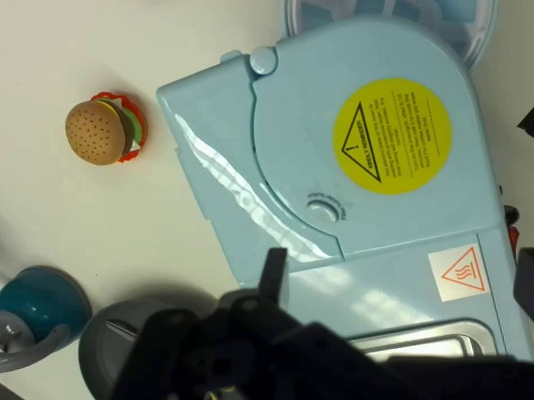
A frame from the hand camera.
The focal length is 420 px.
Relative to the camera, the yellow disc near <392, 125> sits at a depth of 0.236 m.
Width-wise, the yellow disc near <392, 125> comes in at 0.065 m.
